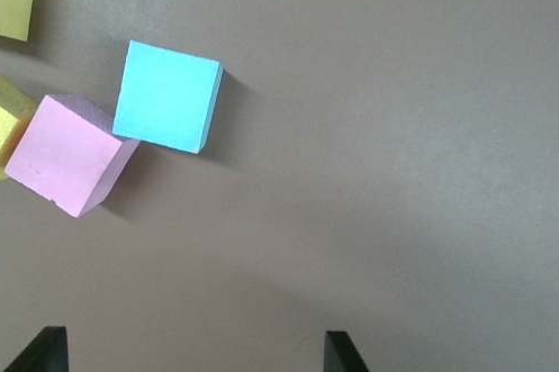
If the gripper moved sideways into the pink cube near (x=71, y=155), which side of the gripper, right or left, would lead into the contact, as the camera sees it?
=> Left
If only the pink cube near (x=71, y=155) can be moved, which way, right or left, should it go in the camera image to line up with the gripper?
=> Right
